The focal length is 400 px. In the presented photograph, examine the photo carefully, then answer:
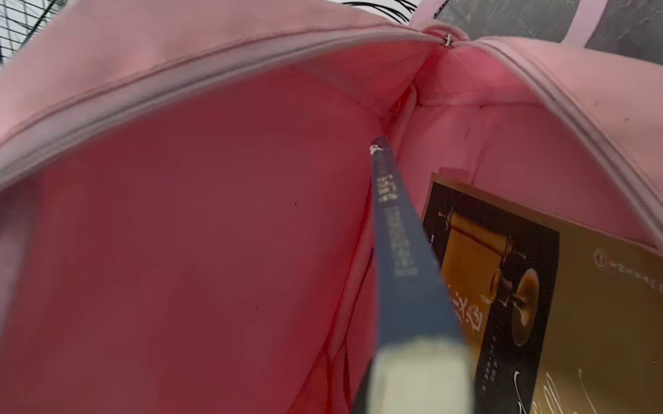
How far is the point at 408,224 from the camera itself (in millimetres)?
94

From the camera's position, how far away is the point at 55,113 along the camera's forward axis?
120 mm

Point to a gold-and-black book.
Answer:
[599, 346]

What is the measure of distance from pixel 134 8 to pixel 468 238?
0.691 feet

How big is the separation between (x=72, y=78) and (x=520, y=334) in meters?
0.207

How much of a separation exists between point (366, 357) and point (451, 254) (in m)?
0.136

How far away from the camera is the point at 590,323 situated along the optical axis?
0.162 metres

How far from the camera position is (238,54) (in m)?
0.137

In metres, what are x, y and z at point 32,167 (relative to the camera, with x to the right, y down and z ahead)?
(-0.073, -0.011, 0.119)

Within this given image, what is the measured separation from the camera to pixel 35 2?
0.611m

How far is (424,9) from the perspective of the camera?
513 millimetres

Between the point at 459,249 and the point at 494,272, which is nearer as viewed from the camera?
the point at 494,272

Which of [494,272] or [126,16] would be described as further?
[494,272]

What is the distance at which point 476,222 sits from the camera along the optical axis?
25.4cm

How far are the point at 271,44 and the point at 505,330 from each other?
177 mm

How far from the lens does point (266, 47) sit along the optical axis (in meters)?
0.142

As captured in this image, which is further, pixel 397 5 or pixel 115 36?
pixel 397 5

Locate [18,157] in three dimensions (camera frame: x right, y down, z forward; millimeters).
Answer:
(-76, -13, 118)
